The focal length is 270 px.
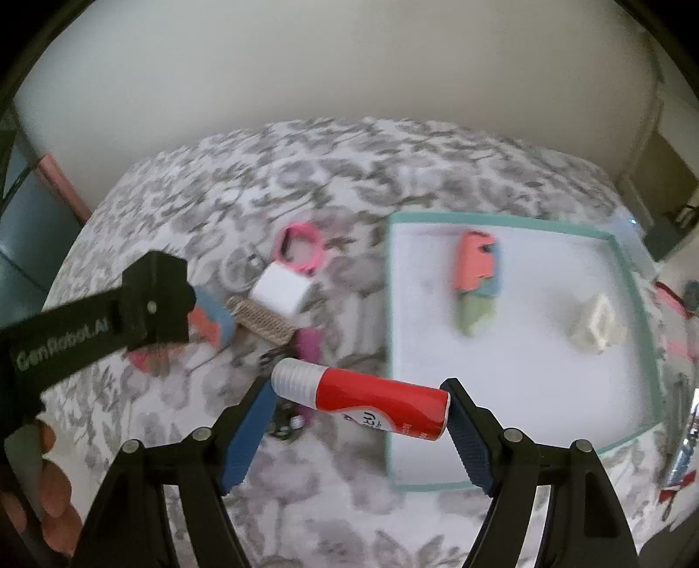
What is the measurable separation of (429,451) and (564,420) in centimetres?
12.6

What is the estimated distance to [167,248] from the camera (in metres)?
0.313

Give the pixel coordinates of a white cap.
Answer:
[297, 382]

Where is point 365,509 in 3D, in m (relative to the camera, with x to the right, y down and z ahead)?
(0.008, 0.152, 0.161)

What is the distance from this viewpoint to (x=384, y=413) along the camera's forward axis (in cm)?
9.2

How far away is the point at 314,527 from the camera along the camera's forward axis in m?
0.156

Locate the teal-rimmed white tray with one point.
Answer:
[629,302]

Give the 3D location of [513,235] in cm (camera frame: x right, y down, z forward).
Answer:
(16.9, -7.7, 24.2)

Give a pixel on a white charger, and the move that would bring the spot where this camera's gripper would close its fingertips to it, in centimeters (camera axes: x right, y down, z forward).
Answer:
(282,291), offset (-6.2, -5.0, 9.2)

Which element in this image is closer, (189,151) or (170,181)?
(170,181)

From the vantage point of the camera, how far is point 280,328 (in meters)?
0.221

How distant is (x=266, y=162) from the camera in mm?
370

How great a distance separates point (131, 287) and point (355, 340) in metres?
0.173

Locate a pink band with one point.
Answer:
(302, 247)

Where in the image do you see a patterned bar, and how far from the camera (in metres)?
[262, 323], 0.225 metres

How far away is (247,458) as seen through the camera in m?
0.074

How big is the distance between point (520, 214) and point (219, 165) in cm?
48.6

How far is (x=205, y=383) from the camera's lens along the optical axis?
221mm

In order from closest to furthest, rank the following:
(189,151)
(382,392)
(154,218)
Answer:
(382,392) < (154,218) < (189,151)

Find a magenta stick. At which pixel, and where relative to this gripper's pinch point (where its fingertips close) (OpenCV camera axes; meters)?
(308, 345), offset (-0.038, -0.005, 0.087)

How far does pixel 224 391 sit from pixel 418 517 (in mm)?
195

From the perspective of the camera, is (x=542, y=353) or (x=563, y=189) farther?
(x=563, y=189)

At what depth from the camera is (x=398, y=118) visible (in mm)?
390
